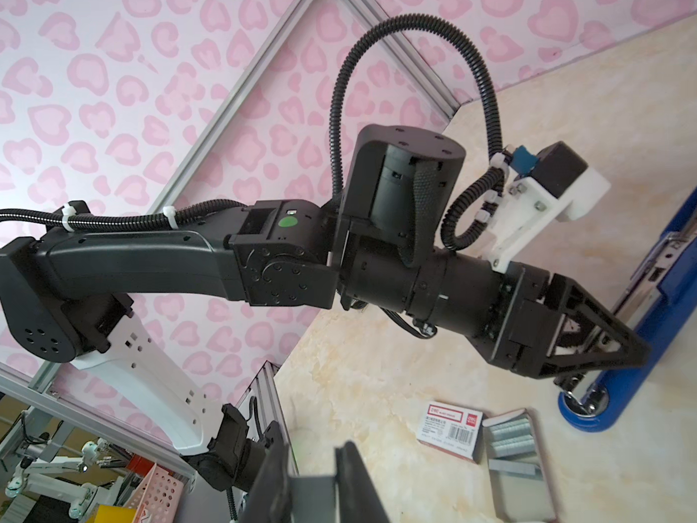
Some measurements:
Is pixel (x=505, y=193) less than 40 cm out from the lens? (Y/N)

Y.

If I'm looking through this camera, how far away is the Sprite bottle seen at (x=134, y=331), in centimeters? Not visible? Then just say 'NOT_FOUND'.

NOT_FOUND

